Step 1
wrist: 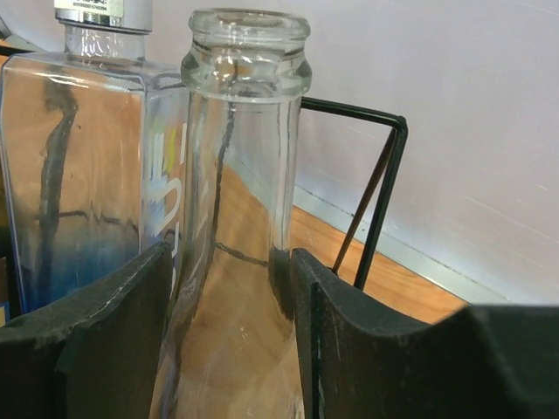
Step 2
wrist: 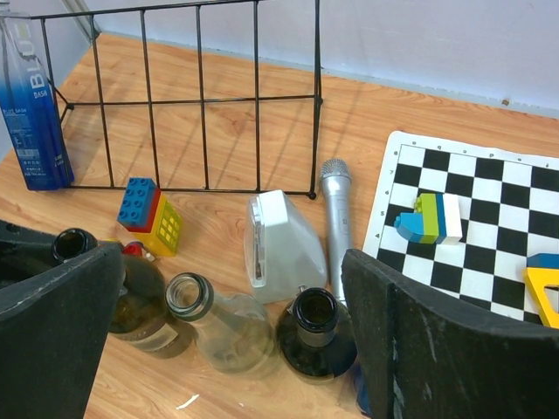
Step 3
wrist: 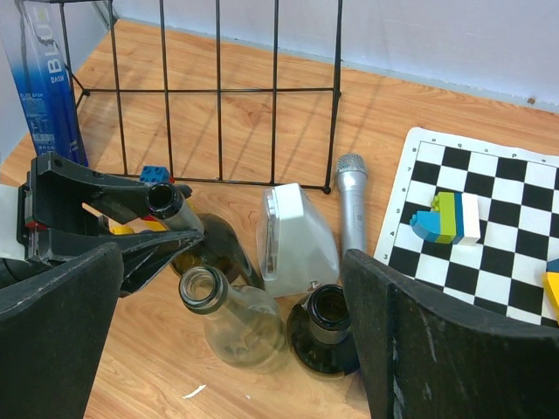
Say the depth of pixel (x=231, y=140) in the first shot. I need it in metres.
0.112 meters.
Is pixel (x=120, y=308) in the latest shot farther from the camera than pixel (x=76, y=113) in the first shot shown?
Yes.
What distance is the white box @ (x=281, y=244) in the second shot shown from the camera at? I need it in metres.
0.398 meters.
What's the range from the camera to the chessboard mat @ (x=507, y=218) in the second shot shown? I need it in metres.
0.555 meters.
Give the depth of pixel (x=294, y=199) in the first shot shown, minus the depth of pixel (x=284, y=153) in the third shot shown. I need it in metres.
-0.237 meters.
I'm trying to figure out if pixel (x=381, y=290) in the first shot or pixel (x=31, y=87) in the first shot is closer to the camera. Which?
Pixel (x=31, y=87) in the first shot.
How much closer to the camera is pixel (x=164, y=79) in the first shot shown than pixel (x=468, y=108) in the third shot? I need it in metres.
0.493 meters.
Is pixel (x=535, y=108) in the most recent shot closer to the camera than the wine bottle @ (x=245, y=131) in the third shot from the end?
No.
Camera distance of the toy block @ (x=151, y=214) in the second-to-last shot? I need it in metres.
0.486 meters.
